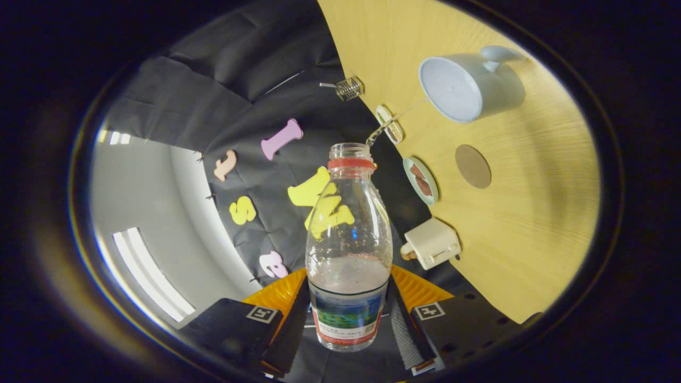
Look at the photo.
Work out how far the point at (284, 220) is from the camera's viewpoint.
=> 100.3 cm
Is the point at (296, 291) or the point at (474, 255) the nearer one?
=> The point at (296, 291)
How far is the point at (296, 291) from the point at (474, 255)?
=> 56.5 cm
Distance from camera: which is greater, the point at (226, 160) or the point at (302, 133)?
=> The point at (226, 160)
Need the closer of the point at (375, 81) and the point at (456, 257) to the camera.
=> The point at (375, 81)
